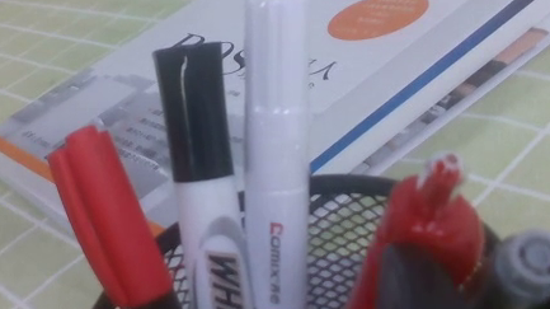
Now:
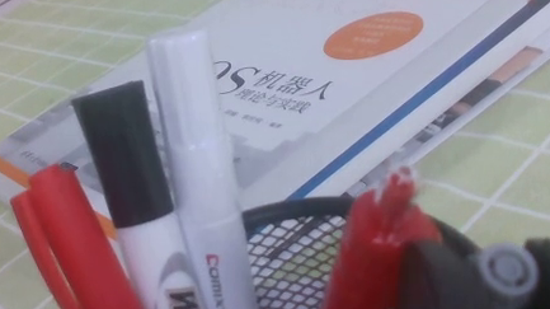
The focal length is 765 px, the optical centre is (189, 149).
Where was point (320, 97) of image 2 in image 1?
[324, 77]
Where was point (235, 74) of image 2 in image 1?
[238, 55]
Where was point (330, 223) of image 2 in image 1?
[336, 201]
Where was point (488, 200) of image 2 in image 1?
[493, 181]
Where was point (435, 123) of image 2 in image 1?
[439, 105]
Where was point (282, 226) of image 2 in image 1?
moved
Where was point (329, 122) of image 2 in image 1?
[333, 103]
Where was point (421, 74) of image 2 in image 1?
[425, 55]
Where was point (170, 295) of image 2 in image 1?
moved
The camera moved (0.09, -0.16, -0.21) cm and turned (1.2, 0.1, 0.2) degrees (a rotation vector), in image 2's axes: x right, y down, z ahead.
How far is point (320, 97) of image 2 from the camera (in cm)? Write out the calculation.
Match in image 1: (324, 77)
Lens distortion: small
With the camera's turn undone = (324, 77) rotated by (-1.2, -0.1, -0.2) degrees = (322, 93)
Shift in y = 93 - 97 = -4 px, too small to triangulate
Depth ≈ 36.6 cm
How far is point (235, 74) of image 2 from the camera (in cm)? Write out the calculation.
Match in image 1: (238, 55)
Lens distortion: small
With the camera's turn undone = (238, 55) rotated by (-1.2, -0.1, -0.2) degrees = (236, 71)
Shift in y = 71 - 74 = -3 px, too small to triangulate
Depth ≈ 42.0 cm
